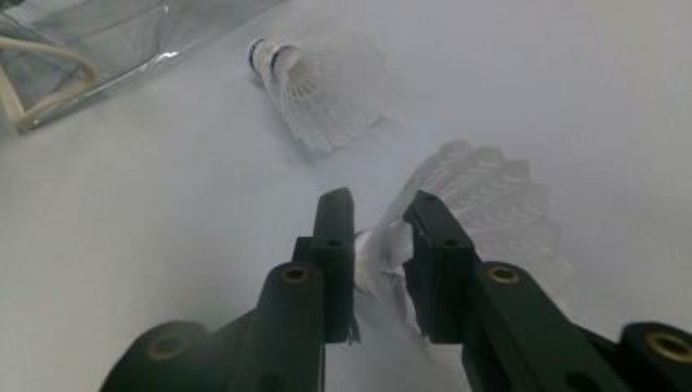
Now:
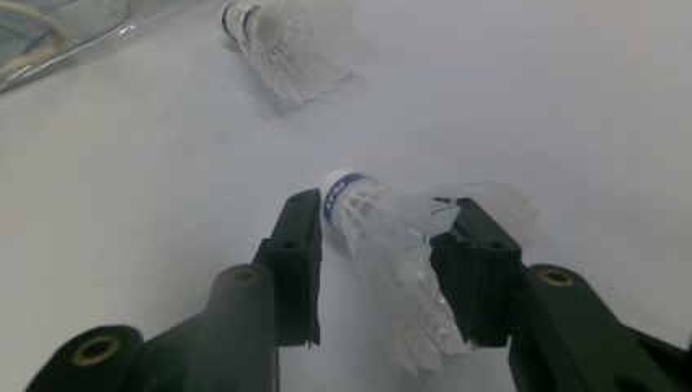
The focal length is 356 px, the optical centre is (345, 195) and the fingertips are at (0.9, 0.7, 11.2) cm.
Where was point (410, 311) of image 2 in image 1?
out of view
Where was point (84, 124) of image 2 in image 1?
[112, 165]
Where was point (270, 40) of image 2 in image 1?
[297, 80]
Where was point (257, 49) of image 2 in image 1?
[285, 93]
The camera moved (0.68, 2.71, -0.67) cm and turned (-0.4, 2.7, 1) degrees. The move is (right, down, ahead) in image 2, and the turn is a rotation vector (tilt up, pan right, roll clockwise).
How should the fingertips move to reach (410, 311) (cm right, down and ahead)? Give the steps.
In image 1: out of view, so can't triangulate
Depth ≈ 10.3 cm
Right of the camera = (x - centre x) * depth / focal length = (410 - 345) * 10.3 / 356 = 1.9 cm
Down from the camera = (y - centre y) * depth / focal length = (311 - 195) * 10.3 / 356 = 3.4 cm
From the fingertips = (right, down, depth) - fingertips = (1.9, 3.4, 10.3) - (0.9, 0.7, 11.2) = (1.0, 2.7, -0.9) cm
If I closed now, would that point be between the fingertips? no
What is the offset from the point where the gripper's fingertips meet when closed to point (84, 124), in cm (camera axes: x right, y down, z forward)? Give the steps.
In image 1: (112, 165)
Lens distortion: small
Corrected for the turn = (112, 165) rotated by (0.4, -2.7, -1) degrees = (87, 166)
Disparity in y = 166 - 124 = 42 px
Pixels from centre = 166 - 195 = -29 px
Depth = (focal length * move down - pixels from centre * move ahead) / disparity = (356 * 2.71 - (-29) * (-0.67)) / 42 = (964.76 - 19.43) / 42 = 945.33 / 42 = 22.5 cm
Right of the camera ≈ -16.7 cm
Down from the camera ≈ -4.5 cm
From the fingertips = (right, down, depth) - fingertips = (-16.7, -4.5, 22.5) - (0.9, 0.7, 11.2) = (-17.6, -5.2, 11.3) cm
If I closed now, would that point be between the fingertips? no
